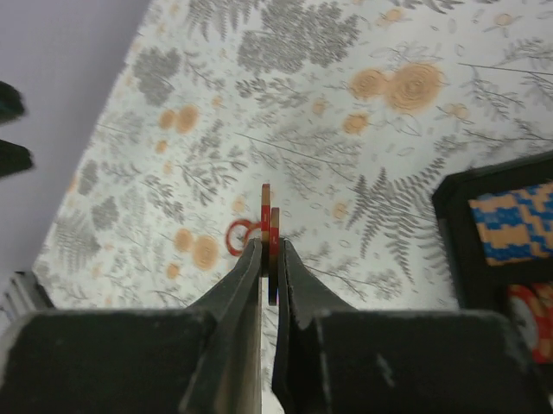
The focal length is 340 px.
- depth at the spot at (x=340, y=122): 318 mm
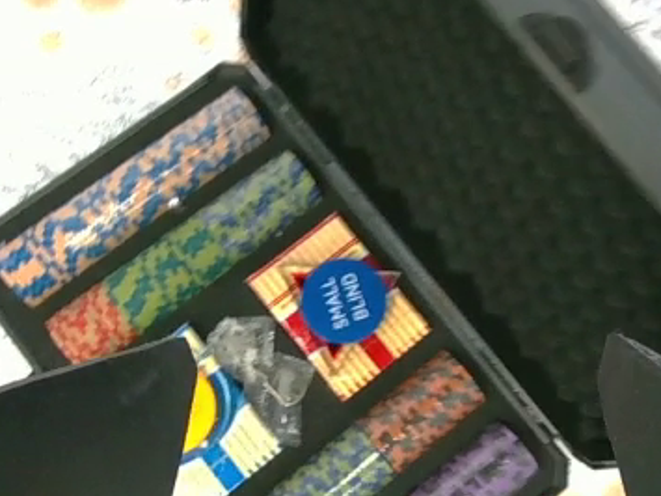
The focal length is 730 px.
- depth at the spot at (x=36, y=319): 436 mm
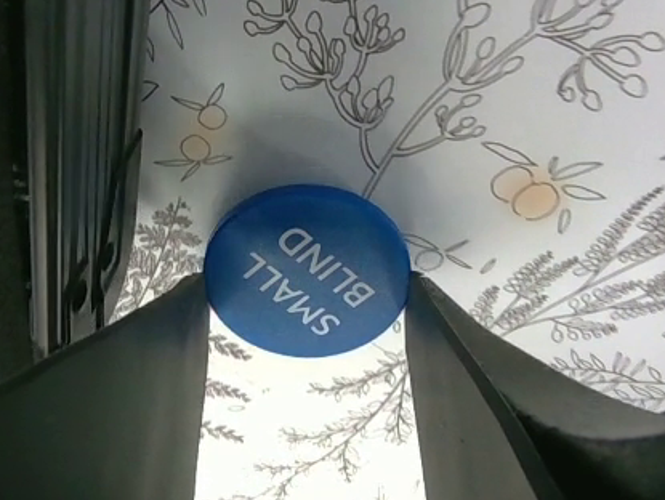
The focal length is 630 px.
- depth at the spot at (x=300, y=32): 125 mm
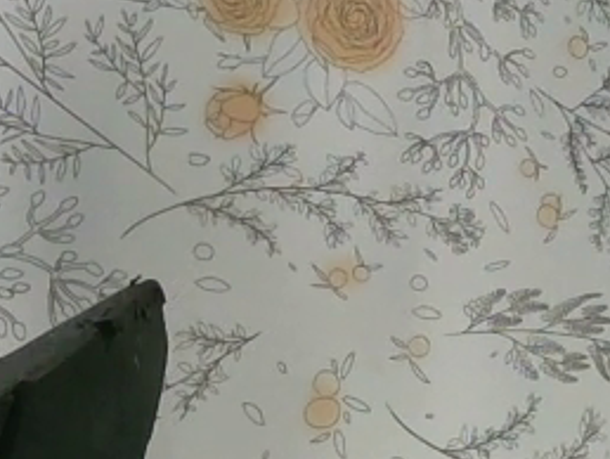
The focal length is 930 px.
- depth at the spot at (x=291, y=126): 322 mm
